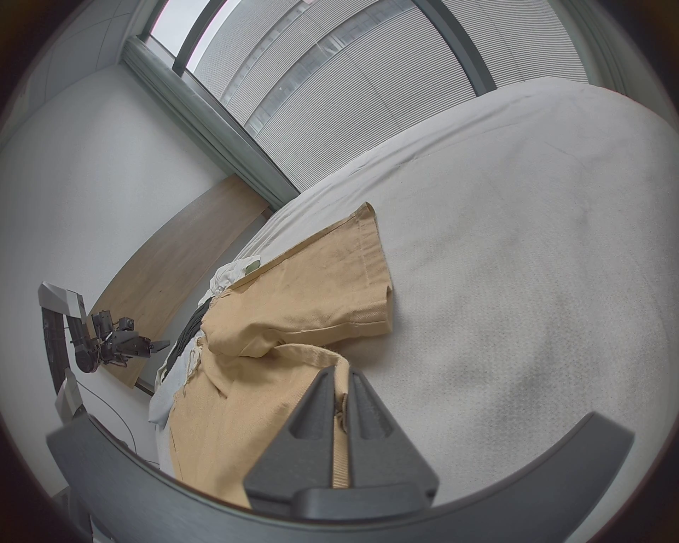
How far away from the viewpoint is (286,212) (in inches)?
38.16

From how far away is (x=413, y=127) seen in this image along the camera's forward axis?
0.673m

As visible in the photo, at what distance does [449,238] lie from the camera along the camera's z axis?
0.141 metres

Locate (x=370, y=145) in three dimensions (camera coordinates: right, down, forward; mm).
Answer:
(187, -754, 954)

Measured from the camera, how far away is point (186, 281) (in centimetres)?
83.4

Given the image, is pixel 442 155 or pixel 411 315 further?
pixel 442 155

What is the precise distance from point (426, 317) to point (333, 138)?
1226 millimetres

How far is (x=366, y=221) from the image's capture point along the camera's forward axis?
254 millimetres

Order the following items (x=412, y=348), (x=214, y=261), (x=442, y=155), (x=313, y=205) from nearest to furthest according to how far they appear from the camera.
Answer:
1. (x=412, y=348)
2. (x=442, y=155)
3. (x=313, y=205)
4. (x=214, y=261)

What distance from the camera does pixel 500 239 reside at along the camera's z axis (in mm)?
106

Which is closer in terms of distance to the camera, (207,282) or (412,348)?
(412,348)

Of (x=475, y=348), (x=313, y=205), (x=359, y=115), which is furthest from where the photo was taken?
(x=359, y=115)

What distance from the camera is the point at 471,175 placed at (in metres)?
0.173

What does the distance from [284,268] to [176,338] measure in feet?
3.031

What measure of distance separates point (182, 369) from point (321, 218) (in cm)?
54.7

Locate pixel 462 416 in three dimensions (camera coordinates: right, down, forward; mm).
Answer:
(57, 66, 61)

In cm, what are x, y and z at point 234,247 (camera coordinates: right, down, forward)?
(-71.4, -17.0, 114.5)

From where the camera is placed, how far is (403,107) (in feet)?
2.476

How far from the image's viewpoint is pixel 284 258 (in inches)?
14.50

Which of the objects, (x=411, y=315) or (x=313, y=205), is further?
(x=313, y=205)

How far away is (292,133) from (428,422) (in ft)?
4.641

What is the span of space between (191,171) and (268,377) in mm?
1570

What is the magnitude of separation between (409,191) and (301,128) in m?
1.140
